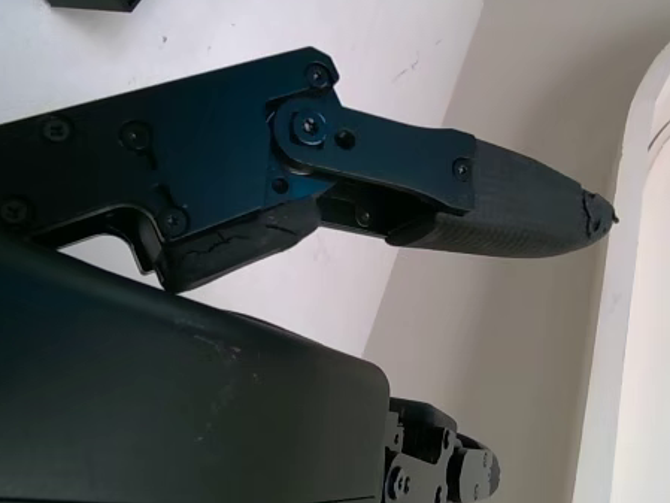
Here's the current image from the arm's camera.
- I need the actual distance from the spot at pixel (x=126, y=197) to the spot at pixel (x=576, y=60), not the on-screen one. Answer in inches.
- 45.0 inches
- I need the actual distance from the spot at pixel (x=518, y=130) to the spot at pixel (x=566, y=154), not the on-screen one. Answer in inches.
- 3.6 inches
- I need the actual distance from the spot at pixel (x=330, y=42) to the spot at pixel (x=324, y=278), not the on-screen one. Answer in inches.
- 8.7 inches
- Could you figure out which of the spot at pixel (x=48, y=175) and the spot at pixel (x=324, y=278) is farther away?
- the spot at pixel (x=324, y=278)
